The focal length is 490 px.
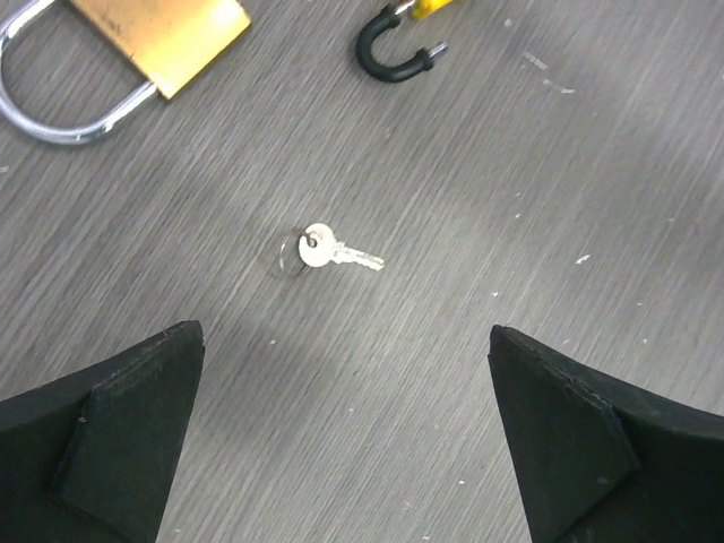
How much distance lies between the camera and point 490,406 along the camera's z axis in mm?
271

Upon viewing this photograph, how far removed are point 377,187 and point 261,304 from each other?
8.1cm

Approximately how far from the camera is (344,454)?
24.6 cm

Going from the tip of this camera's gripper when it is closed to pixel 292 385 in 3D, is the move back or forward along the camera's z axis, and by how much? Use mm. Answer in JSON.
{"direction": "forward", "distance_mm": 87}

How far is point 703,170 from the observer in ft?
1.024

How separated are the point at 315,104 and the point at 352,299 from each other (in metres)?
0.096

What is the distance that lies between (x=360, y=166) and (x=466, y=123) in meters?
0.064

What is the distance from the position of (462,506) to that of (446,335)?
96mm

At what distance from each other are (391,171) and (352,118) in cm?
3.3

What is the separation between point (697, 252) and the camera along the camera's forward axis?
313mm

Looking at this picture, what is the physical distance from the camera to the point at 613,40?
0.939ft

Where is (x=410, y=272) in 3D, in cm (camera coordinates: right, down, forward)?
(2.5, 0.0, 25.3)

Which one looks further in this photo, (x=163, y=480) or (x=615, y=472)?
(x=163, y=480)

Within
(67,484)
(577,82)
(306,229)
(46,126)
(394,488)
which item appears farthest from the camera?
(577,82)

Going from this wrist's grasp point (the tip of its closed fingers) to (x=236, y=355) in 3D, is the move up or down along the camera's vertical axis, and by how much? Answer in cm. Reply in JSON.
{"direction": "down", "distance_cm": 2.1}

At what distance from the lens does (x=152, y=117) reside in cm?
21.2

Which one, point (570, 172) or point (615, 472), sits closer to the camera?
point (615, 472)

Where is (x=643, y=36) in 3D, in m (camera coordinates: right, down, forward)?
(0.168, -0.140, 0.293)

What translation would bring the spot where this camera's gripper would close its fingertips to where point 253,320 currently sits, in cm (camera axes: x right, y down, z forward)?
(-4.5, 0.4, 8.0)

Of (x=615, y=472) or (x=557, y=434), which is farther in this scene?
(x=557, y=434)

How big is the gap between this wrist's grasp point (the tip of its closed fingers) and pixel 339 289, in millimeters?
93

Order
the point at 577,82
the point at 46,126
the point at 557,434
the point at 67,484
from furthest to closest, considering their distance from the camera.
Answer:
the point at 577,82, the point at 46,126, the point at 557,434, the point at 67,484

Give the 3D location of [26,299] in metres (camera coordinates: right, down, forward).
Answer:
(-0.140, 0.012, 0.200)

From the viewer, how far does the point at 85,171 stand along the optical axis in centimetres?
20.4

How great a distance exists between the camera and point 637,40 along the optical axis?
292mm

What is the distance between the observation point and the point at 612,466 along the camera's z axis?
80 mm

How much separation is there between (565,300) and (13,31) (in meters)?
0.293
